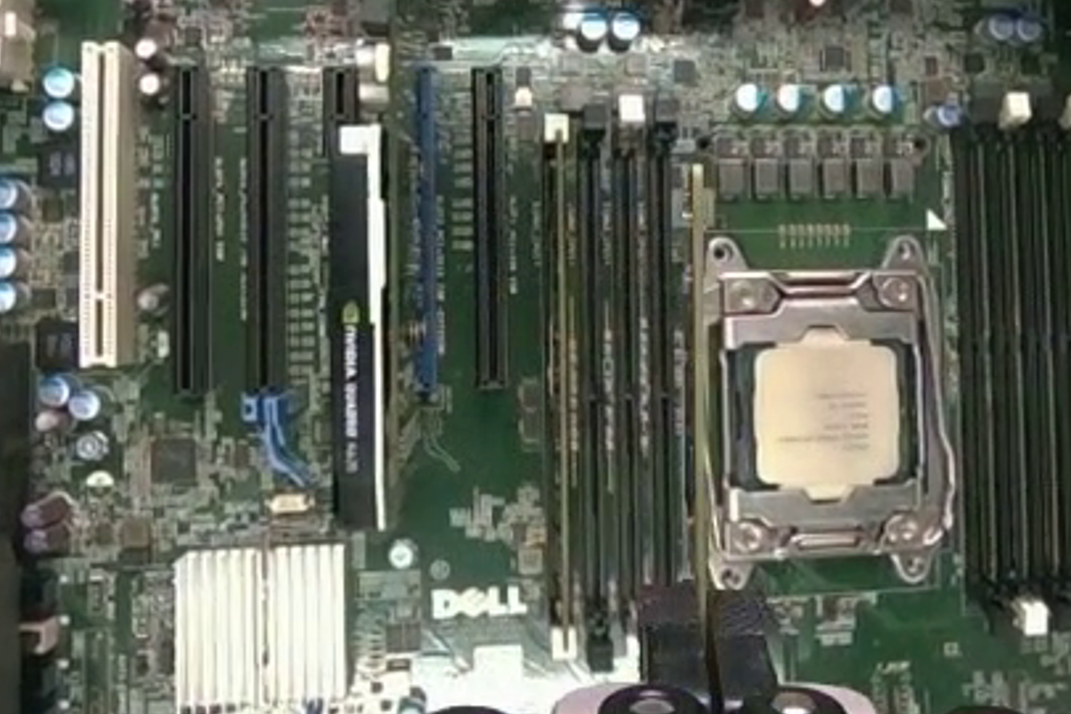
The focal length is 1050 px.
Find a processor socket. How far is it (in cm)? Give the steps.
Position in the image: (836, 469)
Endpoints: (823, 272), (834, 557)
Span in pixels = √((834 - 823)² + (557 - 272)²) = 285 px
Real span ≈ 8.3 cm
Distance = focal length × real span / span in pixels = 1050 × 8.3 / 285 = 30.6 cm
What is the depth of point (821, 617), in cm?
30.7
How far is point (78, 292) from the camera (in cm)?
28.3
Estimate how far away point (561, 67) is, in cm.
30.5
